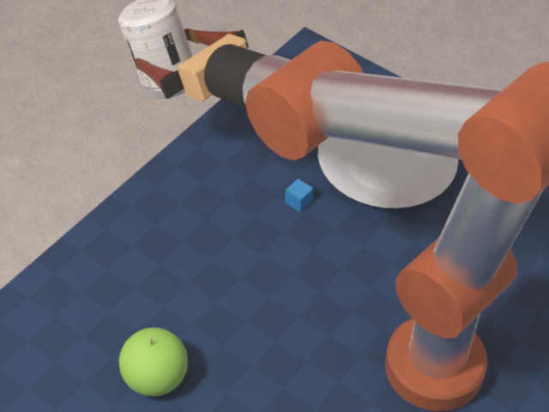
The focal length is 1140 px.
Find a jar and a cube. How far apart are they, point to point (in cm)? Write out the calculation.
Jar: at (154, 38), depth ≈ 140.2 cm
Cube: at (298, 195), depth ≈ 155.2 cm
Gap across the image ≈ 26.3 cm
Depth gap = 155.2 - 140.2 = 15.0 cm
Total distance = √(gap across the image² + depth gap²) = √(26.3² + 15.0²) = 30.3 cm
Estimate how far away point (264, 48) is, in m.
3.05
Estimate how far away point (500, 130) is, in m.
1.00
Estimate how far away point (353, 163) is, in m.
1.62
